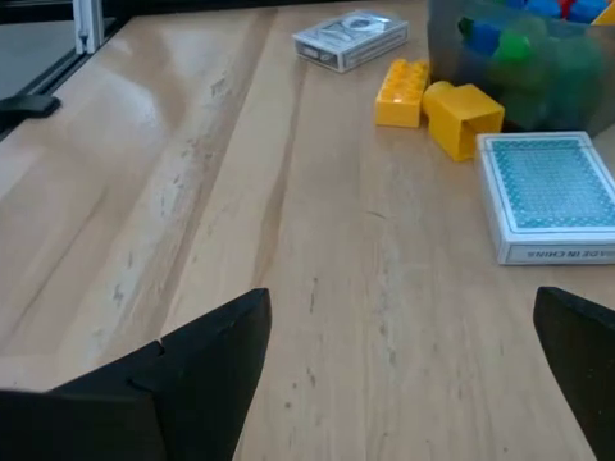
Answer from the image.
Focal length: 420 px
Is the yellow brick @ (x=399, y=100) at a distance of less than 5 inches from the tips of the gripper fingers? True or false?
False.

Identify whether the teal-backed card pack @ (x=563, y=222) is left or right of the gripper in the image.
right

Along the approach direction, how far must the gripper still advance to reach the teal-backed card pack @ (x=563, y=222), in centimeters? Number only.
9.4

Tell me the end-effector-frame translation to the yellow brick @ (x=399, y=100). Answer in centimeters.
right: 1.5; up: 4.1; forward: 20.9

